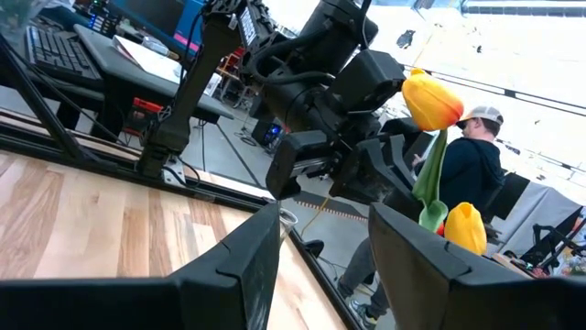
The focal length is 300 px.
Given the wrist camera frame, should the end effector be moved up or down to point directly at the yellow-orange tulip located at [419, 92]?
up

Lateral offset, tool tip to the yellow-orange tulip located at [419, 92]? Report lengths in cm.
right by 8.0 centimeters

how far in front of the tool tip is the yellow-orange tulip located at [419, 92], along the approach
Report lengths in cm.
~13.0 centimeters

